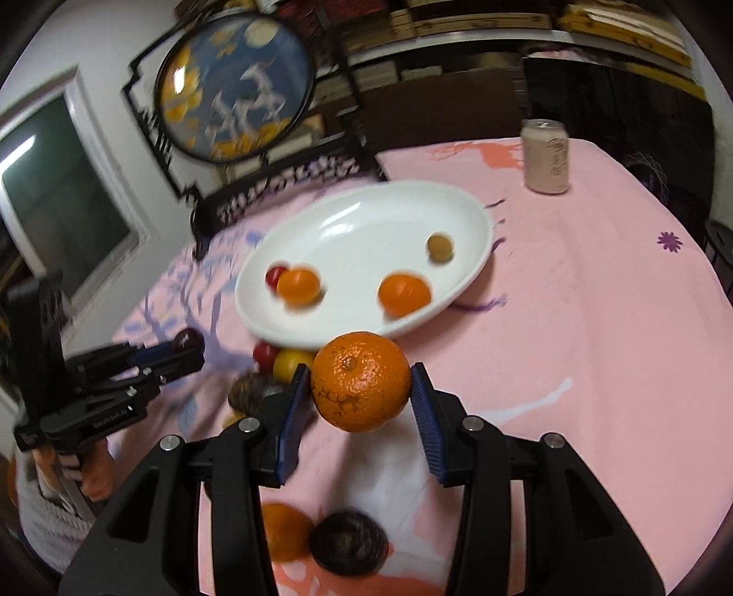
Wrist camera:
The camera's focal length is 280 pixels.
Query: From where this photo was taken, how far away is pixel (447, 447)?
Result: The depth is 6.9cm.
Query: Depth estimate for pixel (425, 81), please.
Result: Looks like 81.2cm.
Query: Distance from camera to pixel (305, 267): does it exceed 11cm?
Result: yes
